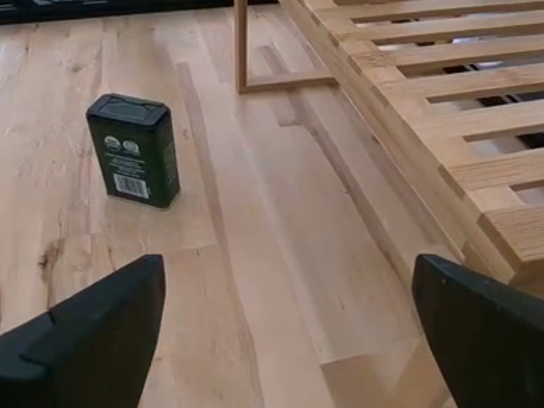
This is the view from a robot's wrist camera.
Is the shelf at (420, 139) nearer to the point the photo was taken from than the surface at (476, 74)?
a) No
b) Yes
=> b
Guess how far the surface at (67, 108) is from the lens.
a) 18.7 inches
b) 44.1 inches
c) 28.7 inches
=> a
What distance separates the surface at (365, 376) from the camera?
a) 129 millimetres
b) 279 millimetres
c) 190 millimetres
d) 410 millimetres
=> b
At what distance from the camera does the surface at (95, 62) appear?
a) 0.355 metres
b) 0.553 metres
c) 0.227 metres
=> b
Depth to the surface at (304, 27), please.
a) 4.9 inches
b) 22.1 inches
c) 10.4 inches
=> c
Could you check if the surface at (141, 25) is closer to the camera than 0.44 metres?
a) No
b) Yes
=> a
